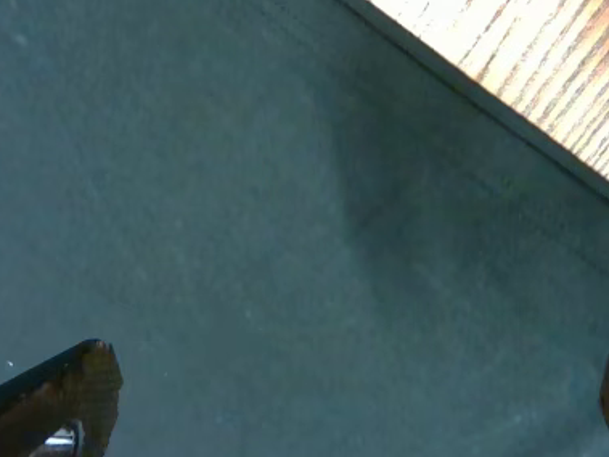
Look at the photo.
how far to the dark cloth located at x=206, y=181 from the fingertips -> roughly 11.9 cm
